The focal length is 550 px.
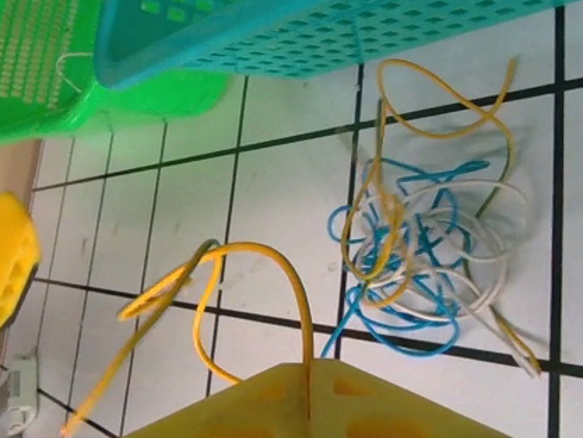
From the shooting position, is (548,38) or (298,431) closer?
(298,431)

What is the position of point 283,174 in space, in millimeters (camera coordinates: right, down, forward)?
(-5, -25, 312)

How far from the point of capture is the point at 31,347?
1.849ft

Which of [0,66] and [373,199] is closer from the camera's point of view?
[373,199]

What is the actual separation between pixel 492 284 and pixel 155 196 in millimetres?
279

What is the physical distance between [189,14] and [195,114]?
0.347 feet

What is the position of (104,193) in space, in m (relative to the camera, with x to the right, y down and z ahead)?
(-0.168, -0.023, 0.494)

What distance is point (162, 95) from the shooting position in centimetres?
33.3

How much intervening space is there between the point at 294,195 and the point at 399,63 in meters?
0.09

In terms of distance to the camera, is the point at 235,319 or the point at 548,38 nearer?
the point at 548,38

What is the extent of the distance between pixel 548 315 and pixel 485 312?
0.078 ft

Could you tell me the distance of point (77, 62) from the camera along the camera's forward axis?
0.58 m

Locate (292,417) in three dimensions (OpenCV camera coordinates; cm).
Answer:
(0.0, 2.6, 7.3)

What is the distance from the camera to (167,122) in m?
0.43

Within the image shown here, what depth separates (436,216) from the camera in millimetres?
232

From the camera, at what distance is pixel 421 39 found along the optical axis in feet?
0.77

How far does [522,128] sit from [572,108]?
0.063ft

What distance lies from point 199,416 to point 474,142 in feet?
0.60

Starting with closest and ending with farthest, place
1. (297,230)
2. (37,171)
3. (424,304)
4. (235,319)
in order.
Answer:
(424,304) → (297,230) → (235,319) → (37,171)

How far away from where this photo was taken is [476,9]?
0.20 metres

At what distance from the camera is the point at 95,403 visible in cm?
43.5

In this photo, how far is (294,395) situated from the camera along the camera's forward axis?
79 millimetres

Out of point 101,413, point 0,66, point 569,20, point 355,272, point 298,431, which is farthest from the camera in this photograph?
point 0,66
